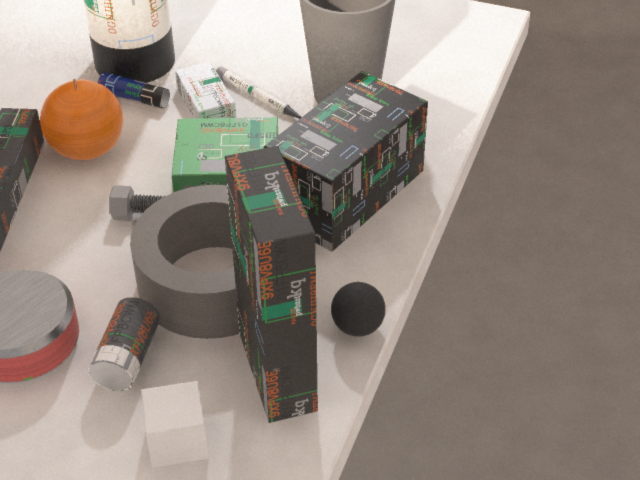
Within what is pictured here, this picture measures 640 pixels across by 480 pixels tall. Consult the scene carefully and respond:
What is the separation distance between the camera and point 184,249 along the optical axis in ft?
2.995

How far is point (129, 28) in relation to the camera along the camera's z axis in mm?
1037

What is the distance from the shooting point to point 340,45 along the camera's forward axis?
0.984m

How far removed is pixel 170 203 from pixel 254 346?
15.9cm

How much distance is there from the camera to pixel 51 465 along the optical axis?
2.543 ft

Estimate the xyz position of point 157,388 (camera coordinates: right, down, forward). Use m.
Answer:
(-0.107, 0.098, 0.773)

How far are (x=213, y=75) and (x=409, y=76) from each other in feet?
0.597

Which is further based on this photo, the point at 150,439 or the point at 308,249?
the point at 150,439

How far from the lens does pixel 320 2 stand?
3.381 ft

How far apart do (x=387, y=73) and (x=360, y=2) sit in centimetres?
8.0

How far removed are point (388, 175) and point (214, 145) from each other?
0.147 m

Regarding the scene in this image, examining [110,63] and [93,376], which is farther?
[110,63]

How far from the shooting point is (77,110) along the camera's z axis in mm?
957

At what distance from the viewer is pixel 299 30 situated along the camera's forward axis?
114.1 centimetres

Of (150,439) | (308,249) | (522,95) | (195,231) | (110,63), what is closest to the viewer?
(308,249)

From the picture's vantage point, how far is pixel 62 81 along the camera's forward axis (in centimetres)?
108.4

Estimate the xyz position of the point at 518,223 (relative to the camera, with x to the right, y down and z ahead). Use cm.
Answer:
(36.7, -3.1, 216.4)
